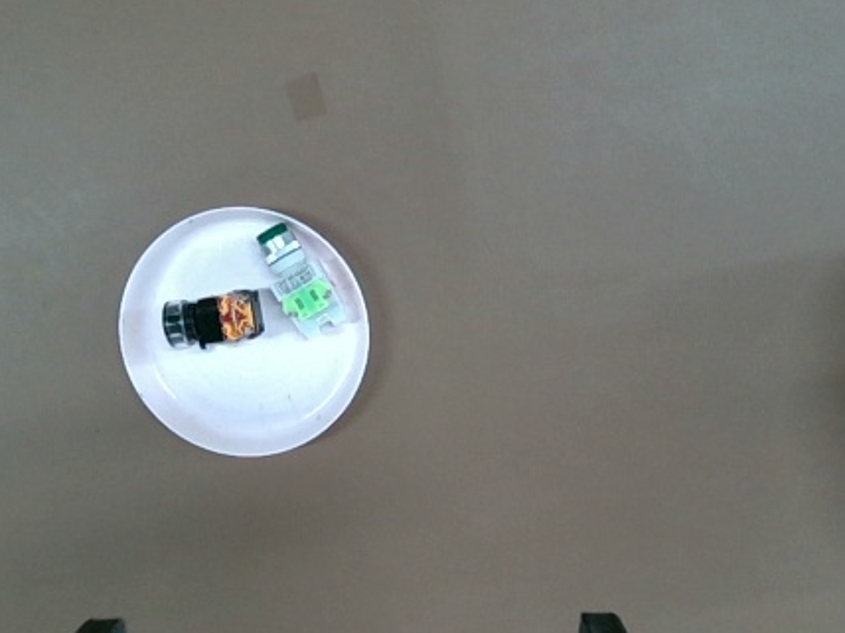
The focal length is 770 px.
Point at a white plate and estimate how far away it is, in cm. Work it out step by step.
Location: (263, 395)
Edge pixels: (119, 331), (368, 331)
Apparent size = 368 - 119 = 249 px
Actual size ~ 18.5 cm
Depth = focal length * actual size / apparent size = 770 * 18.5 / 249 = 57.2 cm
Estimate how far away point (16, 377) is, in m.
0.589
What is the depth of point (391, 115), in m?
0.549
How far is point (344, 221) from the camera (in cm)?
56.2
